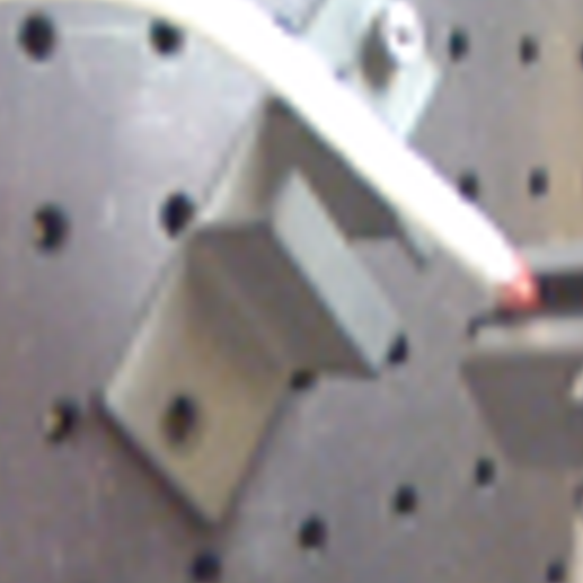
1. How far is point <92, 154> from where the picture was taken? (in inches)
6.1 inches
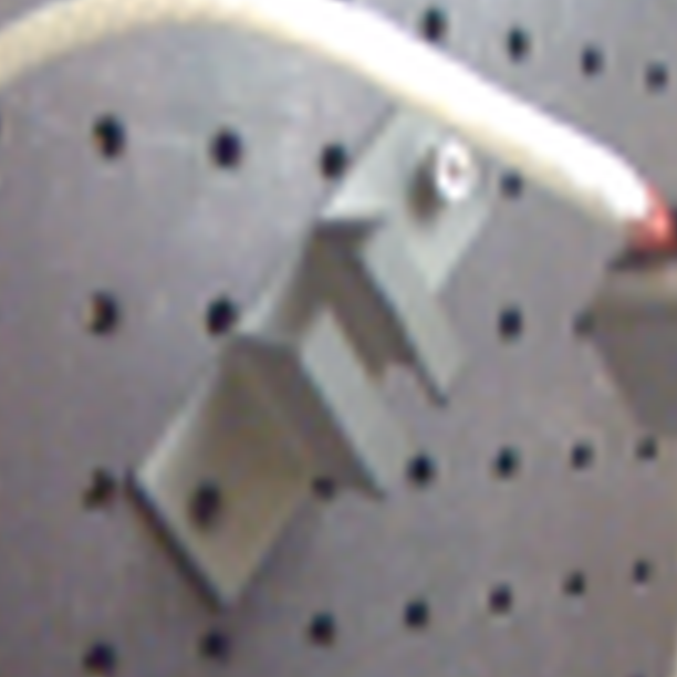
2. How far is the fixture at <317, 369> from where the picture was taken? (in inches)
7.5 inches
